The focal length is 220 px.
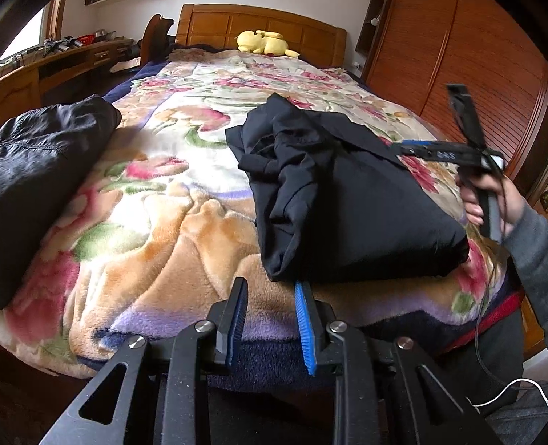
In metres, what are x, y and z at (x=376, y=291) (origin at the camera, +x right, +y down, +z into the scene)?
(0.080, 0.053, 0.157)

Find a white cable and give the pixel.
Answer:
[524,380]

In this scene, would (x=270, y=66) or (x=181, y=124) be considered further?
(x=270, y=66)

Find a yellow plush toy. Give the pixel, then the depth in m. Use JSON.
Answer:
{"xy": [266, 44], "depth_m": 1.208}

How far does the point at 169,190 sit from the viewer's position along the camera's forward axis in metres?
0.202

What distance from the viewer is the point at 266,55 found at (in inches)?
49.39

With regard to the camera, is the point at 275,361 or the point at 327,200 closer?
the point at 275,361

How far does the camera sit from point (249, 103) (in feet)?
1.596

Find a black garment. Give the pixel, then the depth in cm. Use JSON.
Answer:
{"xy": [350, 211], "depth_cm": 15.6}

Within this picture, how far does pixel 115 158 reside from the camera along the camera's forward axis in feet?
0.795

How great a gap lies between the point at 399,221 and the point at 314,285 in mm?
81

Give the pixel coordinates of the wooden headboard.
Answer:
[263,22]

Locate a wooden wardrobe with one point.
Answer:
(459, 58)

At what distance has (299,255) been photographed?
133 millimetres

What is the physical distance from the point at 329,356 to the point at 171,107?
0.507 meters

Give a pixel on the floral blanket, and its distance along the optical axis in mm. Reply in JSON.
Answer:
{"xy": [176, 211], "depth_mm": 167}

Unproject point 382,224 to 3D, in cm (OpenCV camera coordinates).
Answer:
(7.9, 0.1, 15.2)

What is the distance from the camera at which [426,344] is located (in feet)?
0.431

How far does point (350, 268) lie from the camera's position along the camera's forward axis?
14.3cm

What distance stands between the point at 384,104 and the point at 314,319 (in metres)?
1.073

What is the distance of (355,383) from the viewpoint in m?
0.049

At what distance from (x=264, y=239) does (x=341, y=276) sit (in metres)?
0.059

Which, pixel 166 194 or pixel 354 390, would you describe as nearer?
pixel 354 390
